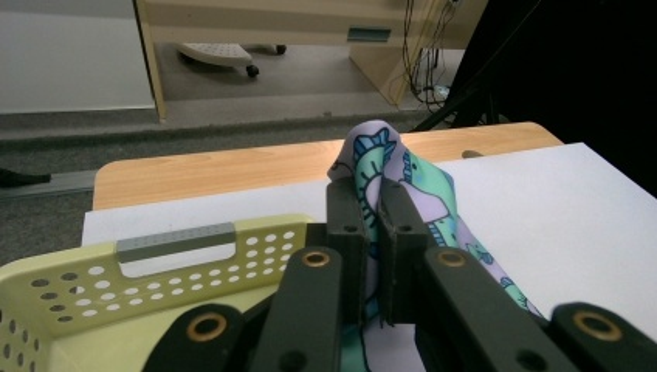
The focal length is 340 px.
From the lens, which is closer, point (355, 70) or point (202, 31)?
point (202, 31)

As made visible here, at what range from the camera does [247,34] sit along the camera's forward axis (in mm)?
1289

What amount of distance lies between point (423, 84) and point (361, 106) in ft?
1.279

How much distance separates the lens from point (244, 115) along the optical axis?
4.935 feet

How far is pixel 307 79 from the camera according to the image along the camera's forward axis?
1.837m

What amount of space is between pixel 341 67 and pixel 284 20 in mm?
758

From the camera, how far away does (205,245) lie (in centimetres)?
24.8

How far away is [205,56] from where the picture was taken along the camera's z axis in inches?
64.11

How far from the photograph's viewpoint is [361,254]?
79 mm

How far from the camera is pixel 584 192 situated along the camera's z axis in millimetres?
520

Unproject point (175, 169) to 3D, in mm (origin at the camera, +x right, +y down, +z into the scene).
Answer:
(-191, -20, 418)

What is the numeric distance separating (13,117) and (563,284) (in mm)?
1596

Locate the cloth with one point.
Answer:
(403,175)

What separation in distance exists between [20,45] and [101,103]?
0.860 ft

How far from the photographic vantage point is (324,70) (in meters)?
1.952

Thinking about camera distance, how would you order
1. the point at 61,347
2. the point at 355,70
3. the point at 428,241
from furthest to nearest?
the point at 355,70 > the point at 61,347 > the point at 428,241

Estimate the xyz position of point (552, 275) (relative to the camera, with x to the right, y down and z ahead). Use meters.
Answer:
(0.260, 0.104, 0.389)
